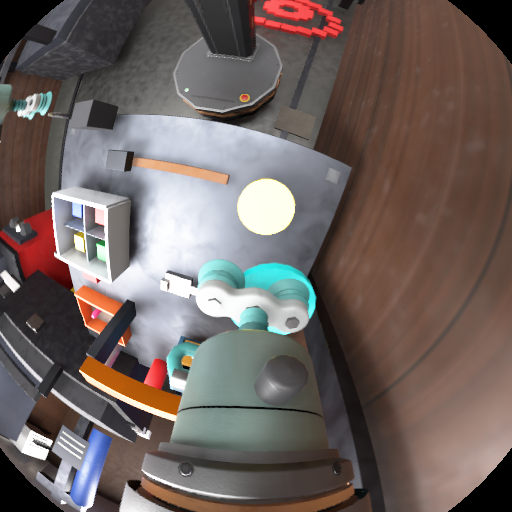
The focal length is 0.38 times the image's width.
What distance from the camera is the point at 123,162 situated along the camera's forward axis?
29.6cm

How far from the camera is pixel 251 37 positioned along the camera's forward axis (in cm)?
42.8

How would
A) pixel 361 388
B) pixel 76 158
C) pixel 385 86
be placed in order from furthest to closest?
pixel 76 158
pixel 385 86
pixel 361 388

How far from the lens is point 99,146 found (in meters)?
0.31

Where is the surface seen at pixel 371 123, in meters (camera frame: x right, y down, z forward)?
(0.306, -0.351, 0.361)

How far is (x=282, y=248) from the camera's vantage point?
1.359ft

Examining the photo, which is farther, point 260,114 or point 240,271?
point 260,114

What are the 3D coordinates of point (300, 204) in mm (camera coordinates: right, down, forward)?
(90, -104, 372)

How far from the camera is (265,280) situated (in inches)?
5.05

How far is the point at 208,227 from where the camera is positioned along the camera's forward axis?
397 mm

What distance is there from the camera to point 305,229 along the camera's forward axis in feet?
1.29

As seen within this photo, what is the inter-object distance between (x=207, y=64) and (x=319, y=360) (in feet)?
4.04

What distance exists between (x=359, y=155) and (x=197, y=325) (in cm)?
66.0

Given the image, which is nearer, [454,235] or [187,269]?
[454,235]

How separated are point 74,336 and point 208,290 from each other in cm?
99.6

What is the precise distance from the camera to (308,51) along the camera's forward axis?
0.70 meters

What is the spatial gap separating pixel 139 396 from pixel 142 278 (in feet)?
1.00

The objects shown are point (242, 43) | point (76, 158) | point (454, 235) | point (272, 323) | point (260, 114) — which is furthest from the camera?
point (260, 114)

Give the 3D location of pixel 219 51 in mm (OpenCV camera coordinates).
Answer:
(-175, -982, 537)

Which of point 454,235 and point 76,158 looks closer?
point 454,235

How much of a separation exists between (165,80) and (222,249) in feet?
4.34

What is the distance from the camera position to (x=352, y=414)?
0.16 metres

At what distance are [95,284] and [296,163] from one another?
0.69 meters
